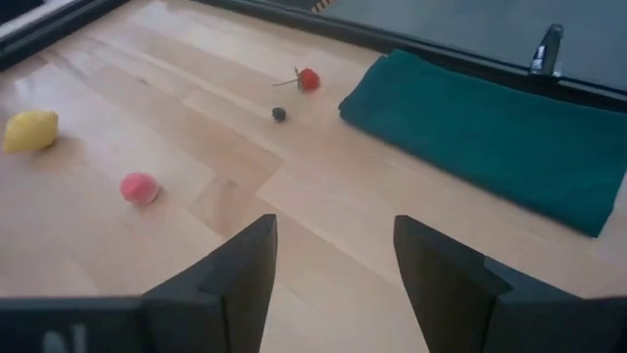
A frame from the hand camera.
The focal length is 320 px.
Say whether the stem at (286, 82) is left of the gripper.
Yes.

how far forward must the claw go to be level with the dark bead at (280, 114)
It's 25.1 centimetres.

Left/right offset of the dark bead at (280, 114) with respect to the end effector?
Roughly 4.5 centimetres to the left for the dark bead at (280, 114).

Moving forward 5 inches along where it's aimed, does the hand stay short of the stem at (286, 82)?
Yes.

